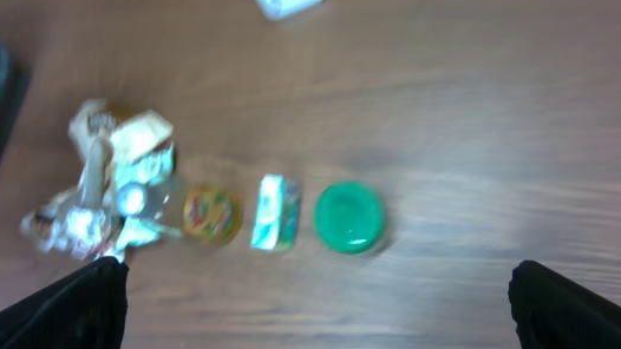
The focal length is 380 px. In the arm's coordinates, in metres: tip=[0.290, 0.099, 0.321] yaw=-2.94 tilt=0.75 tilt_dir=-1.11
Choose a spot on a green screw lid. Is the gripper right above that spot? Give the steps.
Green screw lid: at (351, 217)
Going straight down, the gripper lands at: (401, 259)
Offset right in the picture ≈ -0.039 m
Offset up in the picture ≈ 0.038 m
Picture right, in the arm's axes = (cos(yaw), sin(yaw)) = (cos(-2.94), sin(-2.94)) = (-0.980, -0.200)
Picture up, in the arm's axes = (-sin(yaw), cos(yaw)) = (0.200, -0.980)
Move = offset right · picture right + offset up · picture up = -0.039 · (-0.980, -0.200) + 0.038 · (0.200, -0.980) = (0.046, -0.029) m
New position = tip + move = (0.290, 0.099) + (0.046, -0.029) = (0.336, 0.070) m
Length of the move = √(0.046² + (-0.029)²) = 0.054 m
Lined up (within 0.02 m)? 0.054 ≥ 0.02, so no
